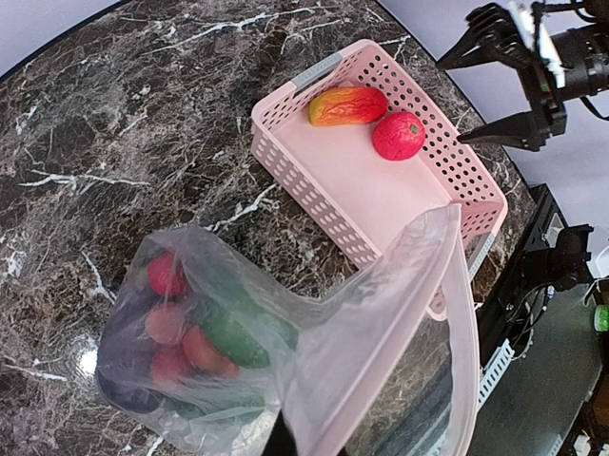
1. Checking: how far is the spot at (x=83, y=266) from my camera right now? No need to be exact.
The camera is 0.30 m from the spot at (x=83, y=266).
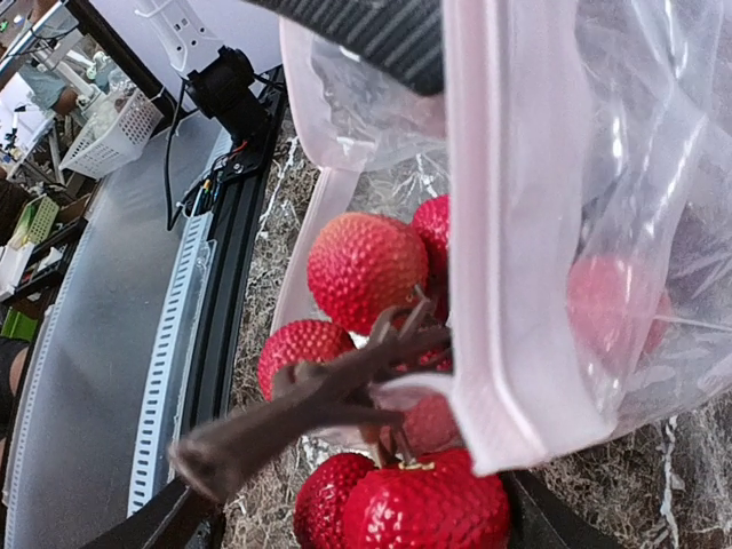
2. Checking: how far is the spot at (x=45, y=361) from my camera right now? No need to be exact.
The camera is 0.52 m from the spot at (x=45, y=361).
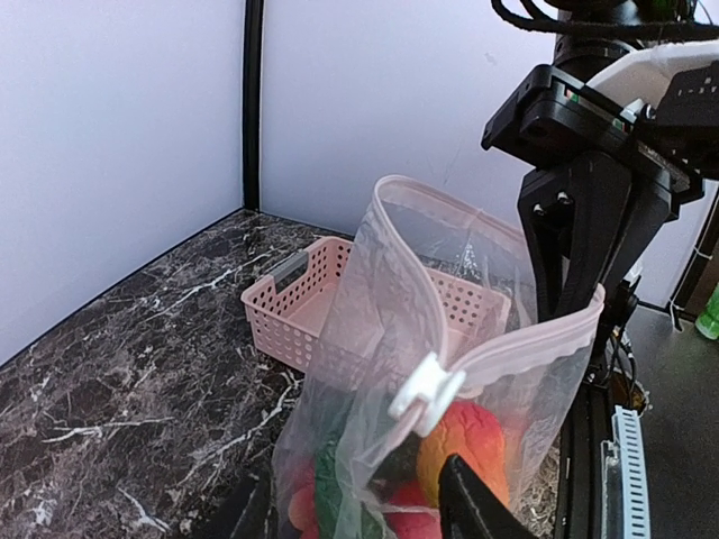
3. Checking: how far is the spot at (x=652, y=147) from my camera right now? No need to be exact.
The camera is 0.12 m from the spot at (x=652, y=147).
